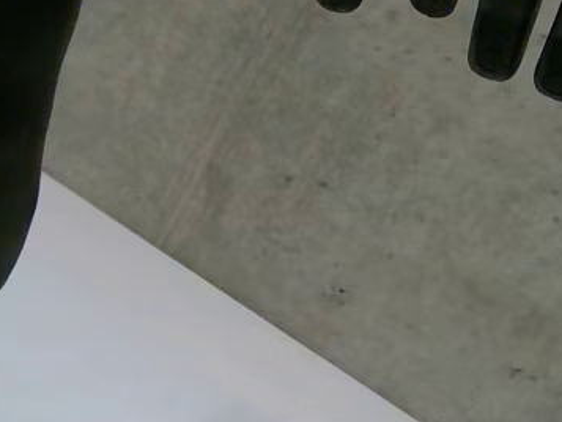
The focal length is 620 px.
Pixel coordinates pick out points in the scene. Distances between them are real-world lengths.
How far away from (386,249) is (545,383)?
0.21 metres

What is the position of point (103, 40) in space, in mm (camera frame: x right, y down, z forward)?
(-202, -195, 725)

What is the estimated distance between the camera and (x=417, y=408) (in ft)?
2.19

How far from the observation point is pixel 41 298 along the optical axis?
1.763 ft

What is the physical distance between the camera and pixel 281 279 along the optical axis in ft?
2.28

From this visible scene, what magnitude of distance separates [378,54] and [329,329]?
0.30 meters

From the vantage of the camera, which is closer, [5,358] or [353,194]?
[5,358]

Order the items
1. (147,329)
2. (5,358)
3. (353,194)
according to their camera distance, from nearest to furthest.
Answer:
(5,358), (147,329), (353,194)

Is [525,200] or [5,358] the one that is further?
[525,200]

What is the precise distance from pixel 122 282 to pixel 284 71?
0.28m

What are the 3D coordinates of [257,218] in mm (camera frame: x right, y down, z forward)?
(-25, 8, 695)

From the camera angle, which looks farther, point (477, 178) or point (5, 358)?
point (477, 178)

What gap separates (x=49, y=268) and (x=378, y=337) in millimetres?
342

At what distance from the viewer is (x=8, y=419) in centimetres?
39.8

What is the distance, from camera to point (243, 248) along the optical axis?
27.77 inches

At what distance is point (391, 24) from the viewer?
0.62 metres

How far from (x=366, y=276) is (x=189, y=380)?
0.750ft

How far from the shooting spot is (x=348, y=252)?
26.32 inches

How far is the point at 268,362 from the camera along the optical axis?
62.4 centimetres

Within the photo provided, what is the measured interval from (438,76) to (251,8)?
21.1cm

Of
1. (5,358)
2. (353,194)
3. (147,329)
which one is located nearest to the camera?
(5,358)

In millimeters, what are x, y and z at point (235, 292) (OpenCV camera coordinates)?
(-51, 93, 714)

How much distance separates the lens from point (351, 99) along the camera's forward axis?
646 millimetres
